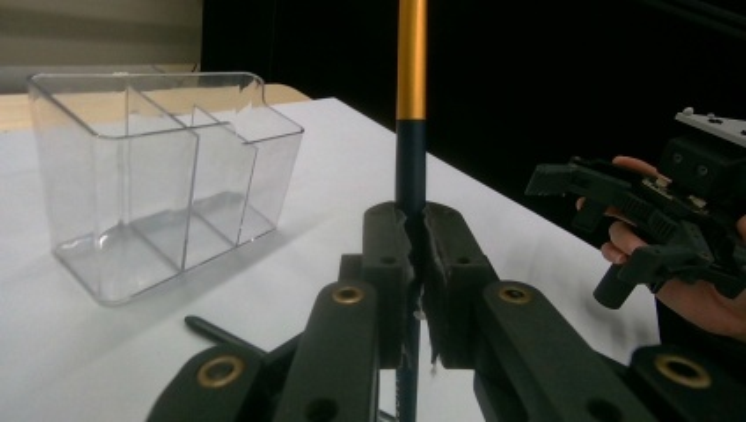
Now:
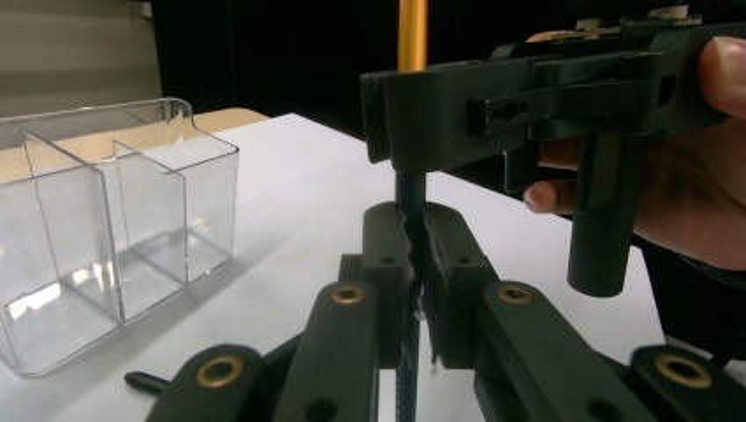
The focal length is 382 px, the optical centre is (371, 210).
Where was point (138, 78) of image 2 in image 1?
[179, 37]
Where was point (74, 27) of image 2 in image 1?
out of view
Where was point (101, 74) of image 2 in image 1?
[145, 29]
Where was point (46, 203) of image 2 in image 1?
[151, 156]
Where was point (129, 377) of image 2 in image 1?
[187, 319]
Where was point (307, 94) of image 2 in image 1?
[343, 78]
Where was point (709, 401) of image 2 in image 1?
on the gripper
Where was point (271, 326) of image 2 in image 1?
[309, 295]
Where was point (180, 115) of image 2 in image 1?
[252, 89]
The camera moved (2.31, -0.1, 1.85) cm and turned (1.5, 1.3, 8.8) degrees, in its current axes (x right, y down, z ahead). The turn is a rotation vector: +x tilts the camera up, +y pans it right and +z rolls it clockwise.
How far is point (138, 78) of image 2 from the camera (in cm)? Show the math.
Same point in image 1: (179, 37)
Lens distortion: small
Corrected for the turn = (179, 37) rotated by (-1.5, -1.3, -8.8) degrees = (146, 79)
Parallax in x = 146 - 138 = 8 px, too small to triangulate
Estimated depth ~ 142.6 cm
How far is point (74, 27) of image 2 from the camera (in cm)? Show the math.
Same point in image 1: out of view, so can't triangulate
Estimated depth ~ 119.1 cm
